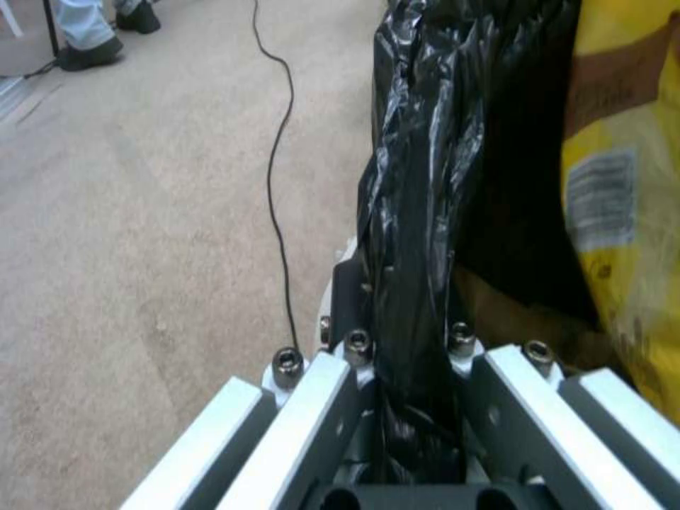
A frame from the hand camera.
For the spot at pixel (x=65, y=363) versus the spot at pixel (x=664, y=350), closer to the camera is the spot at pixel (x=664, y=350).
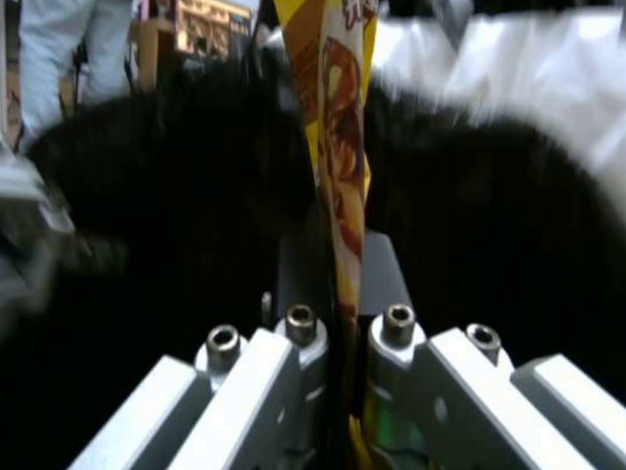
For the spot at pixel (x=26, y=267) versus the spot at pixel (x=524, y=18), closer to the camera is the spot at pixel (x=26, y=267).
